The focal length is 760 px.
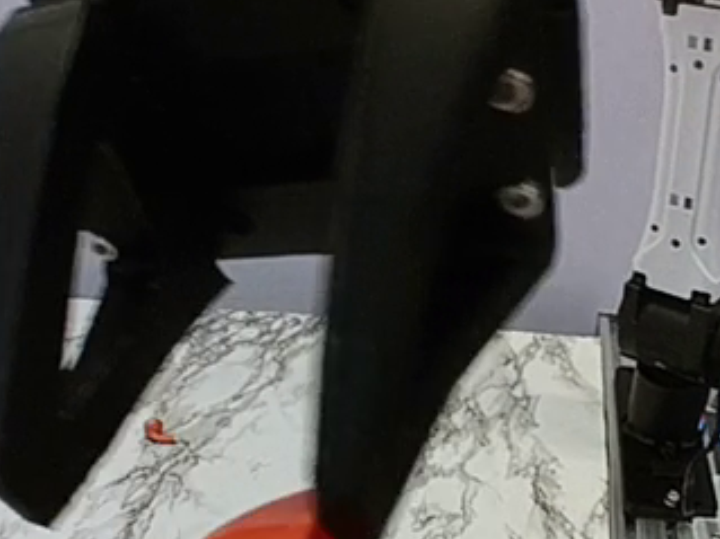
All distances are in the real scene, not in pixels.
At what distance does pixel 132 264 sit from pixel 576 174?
0.087 m

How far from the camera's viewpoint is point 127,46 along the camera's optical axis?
0.123 meters

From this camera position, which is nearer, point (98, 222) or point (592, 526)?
point (98, 222)

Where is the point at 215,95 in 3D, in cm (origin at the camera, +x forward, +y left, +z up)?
(13.2, 2.6, 3.1)

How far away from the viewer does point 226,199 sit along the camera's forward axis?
0.488 ft

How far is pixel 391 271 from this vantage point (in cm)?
8.3

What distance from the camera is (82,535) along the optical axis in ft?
1.612

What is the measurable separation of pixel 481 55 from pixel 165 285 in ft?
0.240

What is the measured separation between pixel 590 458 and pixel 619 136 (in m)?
0.324

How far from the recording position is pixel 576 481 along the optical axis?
1.715 feet

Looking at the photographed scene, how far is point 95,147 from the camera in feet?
0.372

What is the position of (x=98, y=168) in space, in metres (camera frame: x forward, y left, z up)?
(0.122, 0.044, 0.017)

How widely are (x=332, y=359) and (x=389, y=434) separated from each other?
0.010 metres

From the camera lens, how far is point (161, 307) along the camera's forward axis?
0.438 ft

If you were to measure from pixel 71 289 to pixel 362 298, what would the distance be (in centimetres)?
4.7

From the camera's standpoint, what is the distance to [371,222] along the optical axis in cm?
8.4

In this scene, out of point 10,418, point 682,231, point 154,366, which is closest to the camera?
point 10,418

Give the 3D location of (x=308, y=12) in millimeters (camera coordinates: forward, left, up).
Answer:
(118, 9, 41)

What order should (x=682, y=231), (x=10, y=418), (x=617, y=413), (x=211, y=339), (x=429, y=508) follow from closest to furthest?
1. (x=10, y=418)
2. (x=682, y=231)
3. (x=429, y=508)
4. (x=617, y=413)
5. (x=211, y=339)

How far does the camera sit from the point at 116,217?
0.431 ft

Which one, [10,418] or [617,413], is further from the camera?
[617,413]

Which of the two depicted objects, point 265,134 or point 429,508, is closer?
point 265,134
